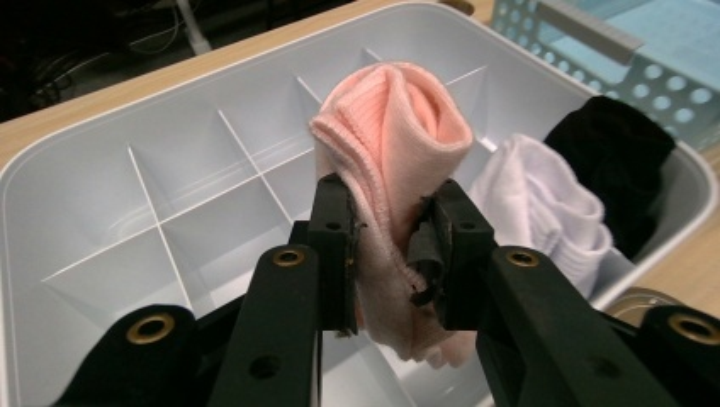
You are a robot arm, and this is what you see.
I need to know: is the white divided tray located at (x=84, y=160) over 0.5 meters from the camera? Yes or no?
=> No
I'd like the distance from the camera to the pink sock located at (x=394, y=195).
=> About 0.10 meters from the camera.
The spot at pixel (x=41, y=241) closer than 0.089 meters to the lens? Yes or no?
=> No
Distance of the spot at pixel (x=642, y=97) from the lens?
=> Roughly 0.25 meters from the viewpoint.
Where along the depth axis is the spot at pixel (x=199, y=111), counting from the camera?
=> Roughly 0.25 meters from the viewpoint.
